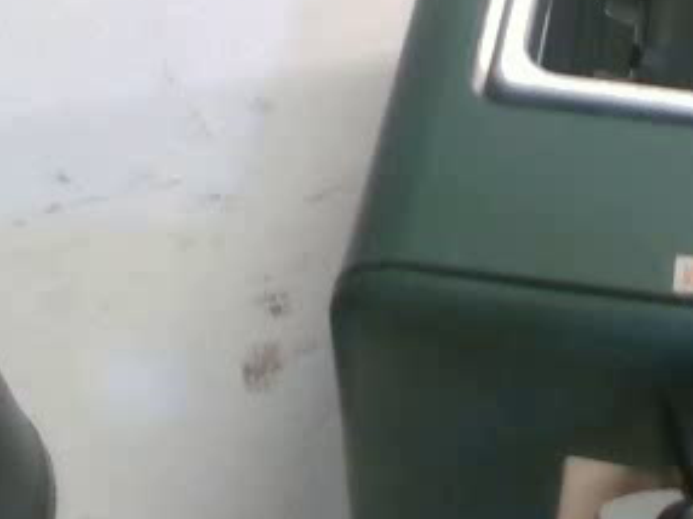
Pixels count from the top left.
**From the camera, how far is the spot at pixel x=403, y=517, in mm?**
259 mm

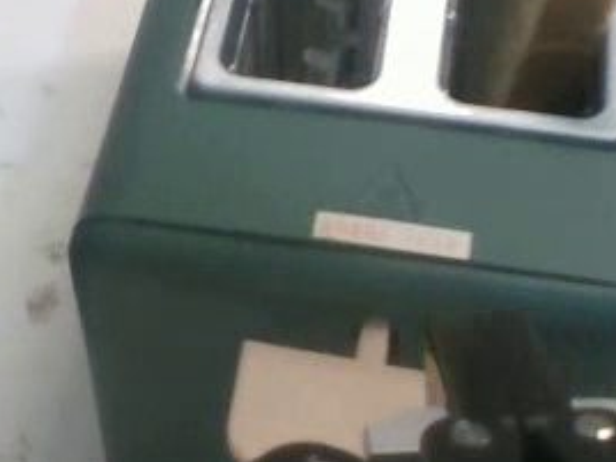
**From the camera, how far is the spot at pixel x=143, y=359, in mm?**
301 mm

